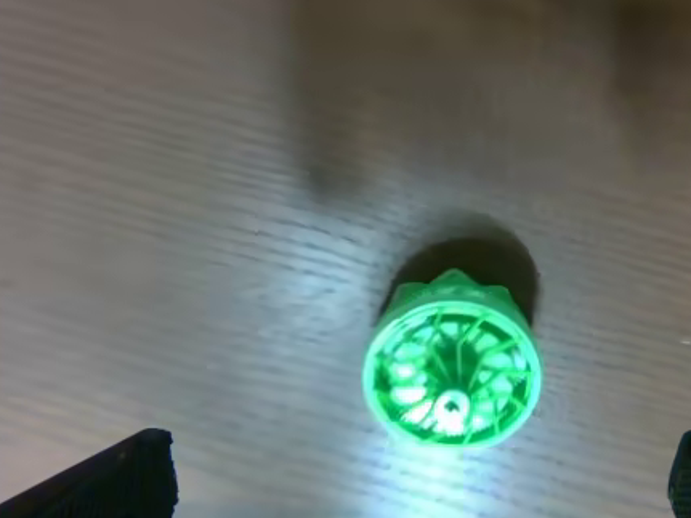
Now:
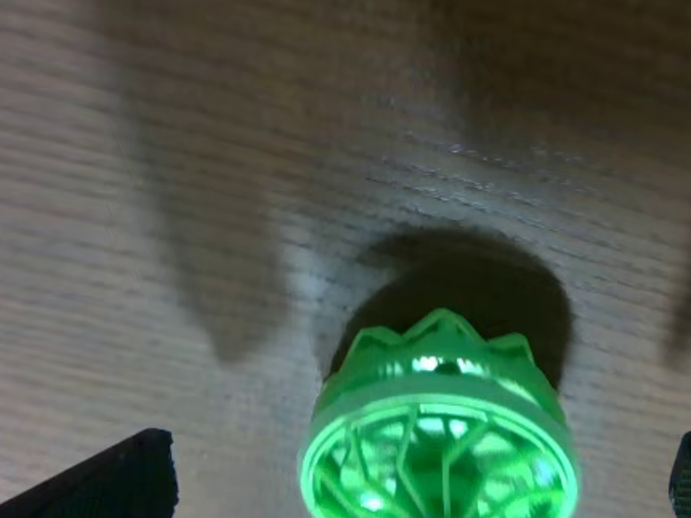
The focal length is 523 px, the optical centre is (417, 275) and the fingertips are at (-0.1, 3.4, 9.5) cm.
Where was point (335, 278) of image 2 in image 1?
[385, 250]
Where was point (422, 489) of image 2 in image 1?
[442, 363]
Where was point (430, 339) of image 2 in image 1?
[447, 281]
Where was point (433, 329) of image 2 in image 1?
[448, 278]
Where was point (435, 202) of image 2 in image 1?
[448, 197]
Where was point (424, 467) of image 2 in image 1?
[446, 358]
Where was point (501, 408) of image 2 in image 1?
[490, 310]
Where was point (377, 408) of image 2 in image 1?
[414, 313]
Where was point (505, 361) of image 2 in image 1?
[494, 293]
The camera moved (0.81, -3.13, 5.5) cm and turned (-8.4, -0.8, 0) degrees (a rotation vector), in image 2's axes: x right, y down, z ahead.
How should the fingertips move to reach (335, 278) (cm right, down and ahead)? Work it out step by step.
In image 1: (385, 250)
Lens distortion: small
With the camera's turn undone = (385, 250) rotated by (8.4, 0.8, 0) degrees = (392, 172)
Shift in y = 172 - 278 = -106 px
Pixels from centre = 172 - 275 = -103 px
Depth = (focal length * move down - pixels from centre * move ahead) / shift = (523 * (-3.13) - (-103) * 5.5) / (-106) = (-1636.99 - (-566.5)) / (-106) = -1070.49 / (-106) = 10.1 cm
Right of the camera = (x - centre x) * depth / focal length = (335 - 417) * 10.1 / 523 = -1.6 cm
Down from the camera = (y - centre y) * depth / focal length = (278 - 275) * 10.1 / 523 = 0.1 cm
Offset = (right, down, depth) - fingertips = (-1.6, 0.1, 10.1) - (-0.1, 3.4, 9.5) = (-1.5, -3.3, 0.6) cm
Would the fingertips close on that exact spot? no
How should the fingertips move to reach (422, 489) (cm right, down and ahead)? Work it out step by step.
In image 1: (442, 363)
Lens distortion: small
With the camera's turn undone = (442, 363) rotated by (8.4, 0.8, 0) degrees = (449, 286)
Shift in y = 286 - 489 = -203 px
Pixels from centre = 286 - 275 = 11 px
Depth = (focal length * move down - pixels from centre * move ahead) / shift = (523 * (-3.13) - 11 * 5.5) / (-203) = (-1636.99 - 60.5) / (-203) = -1697.49 / (-203) = 8.4 cm
Right of the camera = (x - centre x) * depth / focal length = (422 - 417) * 8.4 / 523 = 0.1 cm
Down from the camera = (y - centre y) * depth / focal length = (489 - 275) * 8.4 / 523 = 3.4 cm
Offset = (right, down, depth) - fingertips = (0.1, 3.4, 8.4) - (-0.1, 3.4, 9.5) = (0.2, 0.0, -1.1) cm
Would the fingertips close on that exact spot? yes
